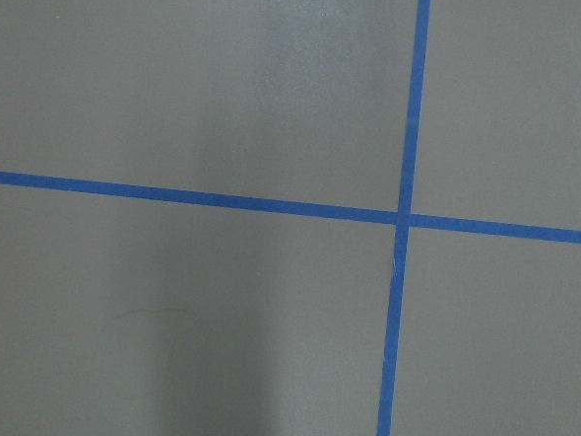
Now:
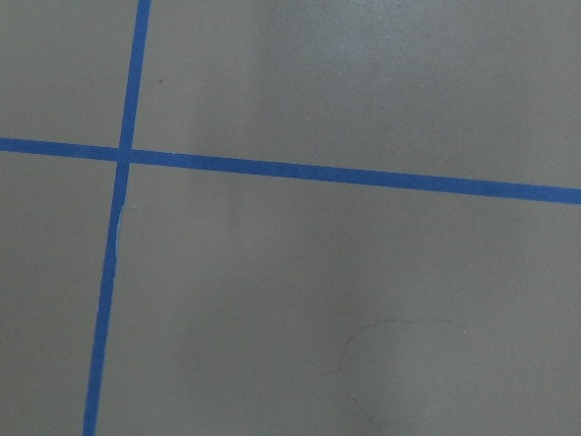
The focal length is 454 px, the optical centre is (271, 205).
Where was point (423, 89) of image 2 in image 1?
[165, 115]
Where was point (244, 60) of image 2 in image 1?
[17, 89]
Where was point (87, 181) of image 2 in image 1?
out of view
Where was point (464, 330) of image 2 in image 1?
[195, 319]
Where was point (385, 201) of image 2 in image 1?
[133, 210]
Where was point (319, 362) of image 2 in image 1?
[76, 351]
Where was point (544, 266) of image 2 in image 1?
[259, 263]
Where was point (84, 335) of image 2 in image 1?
out of view
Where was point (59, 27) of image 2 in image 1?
out of view
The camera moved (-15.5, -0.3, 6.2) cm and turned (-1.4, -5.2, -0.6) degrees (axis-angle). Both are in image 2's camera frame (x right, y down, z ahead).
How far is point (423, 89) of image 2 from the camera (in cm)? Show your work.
In image 1: (165, 115)
Lens distortion: small
Without the rotation = (165, 115) rotated by (1.4, 5.2, 0.6) degrees = (208, 104)
Disparity in x = 208 - 423 = -215 px
Pixels from centre = 208 - 271 = -63 px
Depth = (focal length * move right - pixels from centre * move ahead) / disparity = (454 * (-15.5) - (-63) * 6.2) / (-215) = (-7037 - (-390.6)) / (-215) = -6646.4 / (-215) = 30.9 cm
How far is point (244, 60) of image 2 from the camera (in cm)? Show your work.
In image 1: (17, 89)
Lens distortion: small
Without the rotation = (17, 89) rotated by (1.4, 5.2, 0.6) degrees = (68, 80)
Disparity in x = 68 - 244 = -176 px
Pixels from centre = 68 - 271 = -203 px
Depth = (focal length * move right - pixels from centre * move ahead) / disparity = (454 * (-15.5) - (-203) * 6.2) / (-176) = (-7037 - (-1258.6)) / (-176) = -5778.4 / (-176) = 32.8 cm
